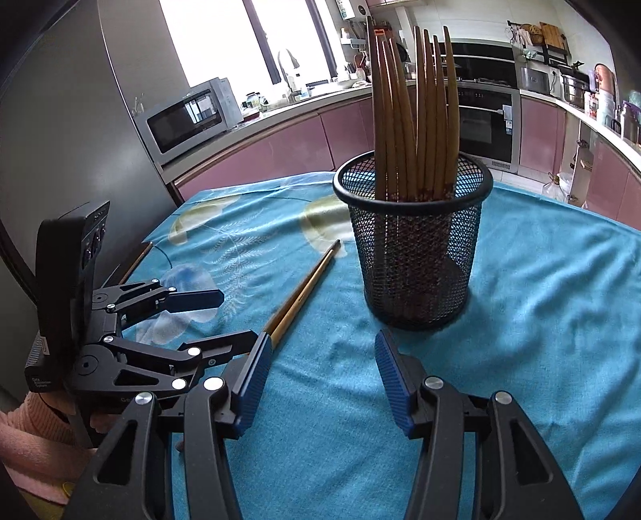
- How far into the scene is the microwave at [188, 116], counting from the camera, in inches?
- About 27.7in.
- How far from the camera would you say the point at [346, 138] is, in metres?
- About 1.158m.
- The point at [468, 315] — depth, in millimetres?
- About 152mm.
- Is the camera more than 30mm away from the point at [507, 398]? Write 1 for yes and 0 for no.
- 1
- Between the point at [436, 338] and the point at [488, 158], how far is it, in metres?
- About 2.339m.
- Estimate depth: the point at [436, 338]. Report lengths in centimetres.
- About 14.9cm.
